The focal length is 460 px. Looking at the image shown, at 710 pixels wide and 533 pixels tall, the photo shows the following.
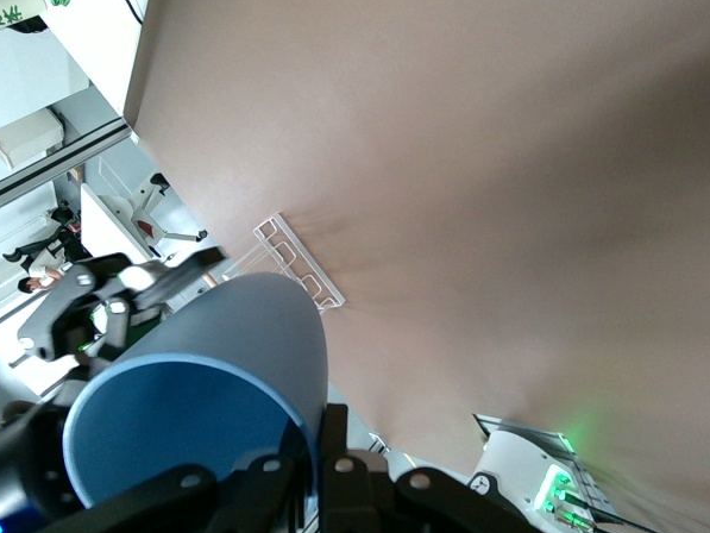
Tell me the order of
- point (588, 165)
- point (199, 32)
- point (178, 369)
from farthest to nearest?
point (199, 32) → point (588, 165) → point (178, 369)

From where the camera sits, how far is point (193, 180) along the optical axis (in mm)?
1073

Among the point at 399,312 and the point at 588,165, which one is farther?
the point at 399,312

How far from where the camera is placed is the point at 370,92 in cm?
53.5

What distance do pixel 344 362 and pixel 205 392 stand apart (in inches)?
39.14

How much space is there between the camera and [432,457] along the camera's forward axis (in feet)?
3.901

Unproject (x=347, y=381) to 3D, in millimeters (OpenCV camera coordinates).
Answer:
(-19, 312, 1254)

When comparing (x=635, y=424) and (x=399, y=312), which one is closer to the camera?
(x=635, y=424)

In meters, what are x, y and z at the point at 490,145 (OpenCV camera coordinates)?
(0.139, -0.124, 0.471)

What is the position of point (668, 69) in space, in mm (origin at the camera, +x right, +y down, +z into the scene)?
(226, -142, 328)

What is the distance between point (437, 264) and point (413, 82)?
0.265 meters

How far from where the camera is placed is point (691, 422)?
527 millimetres

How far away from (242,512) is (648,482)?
29.79 inches

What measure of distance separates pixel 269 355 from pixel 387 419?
46.18 inches

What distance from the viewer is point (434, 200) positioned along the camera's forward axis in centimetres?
57.8

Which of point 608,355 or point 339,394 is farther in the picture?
point 339,394

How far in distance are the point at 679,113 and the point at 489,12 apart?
6.69 inches

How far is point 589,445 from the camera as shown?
0.690 meters

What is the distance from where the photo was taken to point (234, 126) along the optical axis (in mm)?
791

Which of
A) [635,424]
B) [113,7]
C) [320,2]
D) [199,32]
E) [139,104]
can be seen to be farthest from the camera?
[139,104]

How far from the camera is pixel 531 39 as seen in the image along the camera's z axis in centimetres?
37.8

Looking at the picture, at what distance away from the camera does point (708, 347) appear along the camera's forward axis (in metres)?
0.449

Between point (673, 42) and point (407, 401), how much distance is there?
881 mm
